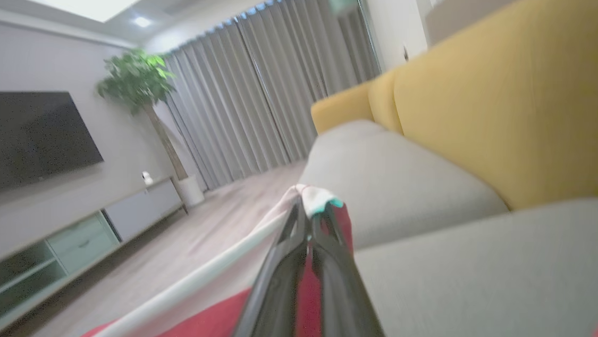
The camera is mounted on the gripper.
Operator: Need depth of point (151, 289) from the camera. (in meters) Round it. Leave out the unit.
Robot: 1.48
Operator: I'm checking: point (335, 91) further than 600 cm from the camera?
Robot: no
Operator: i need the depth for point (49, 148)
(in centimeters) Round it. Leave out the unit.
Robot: 211
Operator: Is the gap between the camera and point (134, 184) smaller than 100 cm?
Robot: no
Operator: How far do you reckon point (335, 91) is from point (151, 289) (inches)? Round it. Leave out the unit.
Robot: 119
